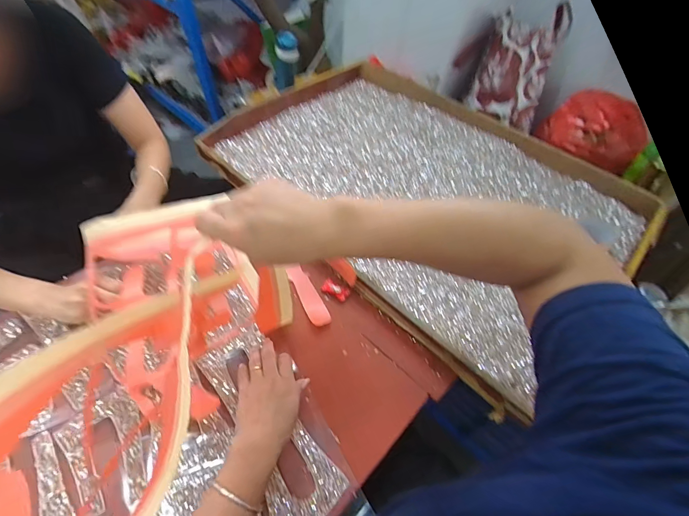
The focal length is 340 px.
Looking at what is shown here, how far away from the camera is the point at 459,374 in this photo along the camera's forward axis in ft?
1.787

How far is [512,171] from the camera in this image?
0.849 metres

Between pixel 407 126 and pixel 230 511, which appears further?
pixel 407 126

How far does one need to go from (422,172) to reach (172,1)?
1248 millimetres

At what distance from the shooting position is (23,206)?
77.8 cm

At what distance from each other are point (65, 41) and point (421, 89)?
0.853 m

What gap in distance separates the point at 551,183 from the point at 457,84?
1.885ft

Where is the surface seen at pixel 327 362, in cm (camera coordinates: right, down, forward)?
(-2.8, 17.1, 55.6)

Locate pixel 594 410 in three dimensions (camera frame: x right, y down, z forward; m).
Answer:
(0.170, 0.103, 0.229)

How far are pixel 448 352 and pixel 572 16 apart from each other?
1327 millimetres

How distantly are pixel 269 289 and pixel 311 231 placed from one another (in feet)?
0.727

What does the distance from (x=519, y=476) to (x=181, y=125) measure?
239.6 centimetres

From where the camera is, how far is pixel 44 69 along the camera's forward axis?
65.2 cm

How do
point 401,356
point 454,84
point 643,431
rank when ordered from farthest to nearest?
point 454,84
point 401,356
point 643,431

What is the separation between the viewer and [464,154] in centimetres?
88.9

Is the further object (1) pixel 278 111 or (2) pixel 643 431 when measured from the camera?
(1) pixel 278 111

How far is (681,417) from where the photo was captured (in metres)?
0.194

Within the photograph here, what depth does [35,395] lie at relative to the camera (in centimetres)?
24.7

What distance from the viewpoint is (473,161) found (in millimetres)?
869

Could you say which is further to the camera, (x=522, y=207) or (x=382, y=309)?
(x=382, y=309)

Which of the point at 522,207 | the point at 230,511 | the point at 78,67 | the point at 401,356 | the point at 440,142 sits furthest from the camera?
the point at 440,142

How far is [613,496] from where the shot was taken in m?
0.196

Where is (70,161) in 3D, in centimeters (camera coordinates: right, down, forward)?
(-60.6, -21.3, 74.8)
